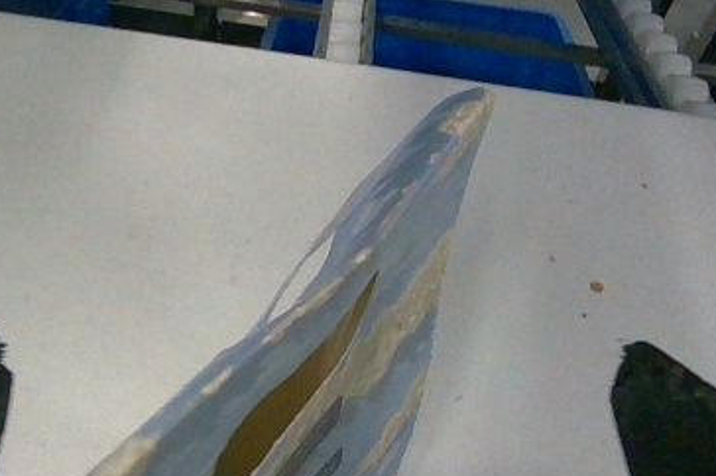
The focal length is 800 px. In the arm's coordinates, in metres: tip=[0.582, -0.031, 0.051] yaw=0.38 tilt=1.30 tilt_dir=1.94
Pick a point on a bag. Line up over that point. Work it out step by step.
Bag: at (325, 473)
Going straight down, the gripper lands at: (293, 454)
Error right in the image ≈ 0.008 m
Error up in the image ≈ 0.009 m (measured in the arm's xy plane; from this camera angle, the point appears below the landing spot)
Image right, in the arm's axes = (cos(yaw), sin(yaw)) = (cos(0.38), sin(0.38)) = (0.929, 0.371)
Image up, in the arm's axes = (-sin(yaw), cos(yaw)) = (-0.371, 0.929)
Move = error right * image right + error up * image up = 0.008 * (0.929, 0.371) + 0.009 * (-0.371, 0.929) = (0.004, 0.011) m
Goal = tip + move = (0.582, -0.031) + (0.004, 0.011) = (0.586, -0.020) m
Distance to move = sqrt(0.004^2 + 0.011^2) = 0.012 m
Lined up already (within 0.02 m)? 0.012 < 0.02, so yes
